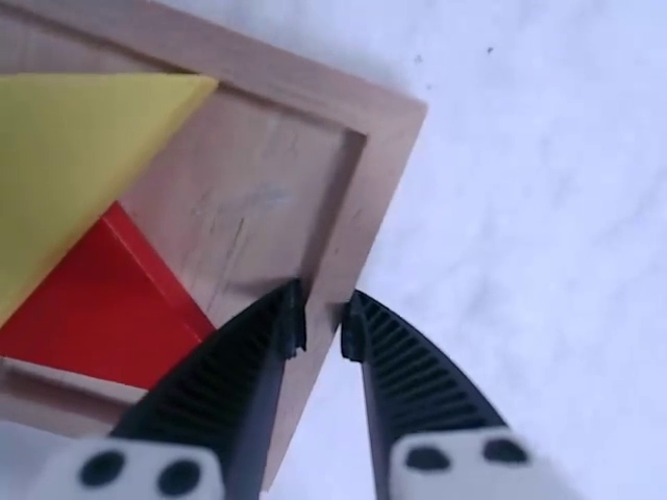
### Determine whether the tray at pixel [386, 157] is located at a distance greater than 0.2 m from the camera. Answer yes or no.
no

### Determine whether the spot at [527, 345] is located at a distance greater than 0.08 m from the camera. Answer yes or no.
yes

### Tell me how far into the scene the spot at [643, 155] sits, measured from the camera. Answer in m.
0.114

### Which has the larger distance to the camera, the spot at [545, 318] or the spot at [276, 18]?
spot at [545, 318]

